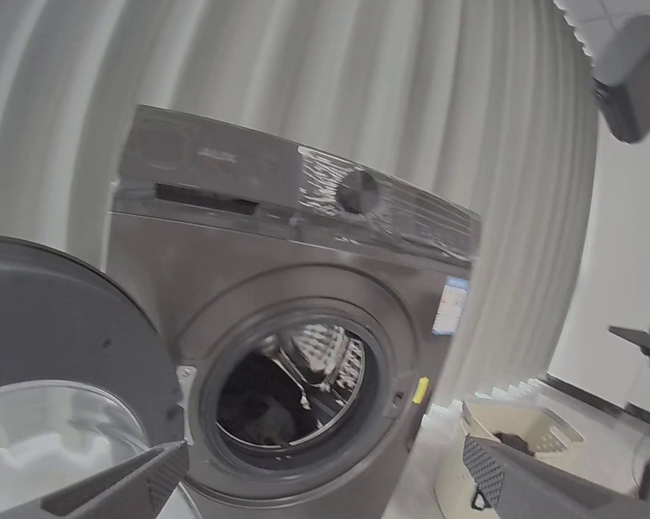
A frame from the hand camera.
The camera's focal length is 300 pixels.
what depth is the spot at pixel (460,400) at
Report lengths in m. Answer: about 1.424 m
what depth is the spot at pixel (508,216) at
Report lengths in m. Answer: about 1.297 m
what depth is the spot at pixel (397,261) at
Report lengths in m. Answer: about 0.447 m
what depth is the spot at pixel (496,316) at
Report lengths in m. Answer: about 1.408 m
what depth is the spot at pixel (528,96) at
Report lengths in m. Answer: about 1.237 m
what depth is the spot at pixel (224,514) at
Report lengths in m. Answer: about 0.385 m
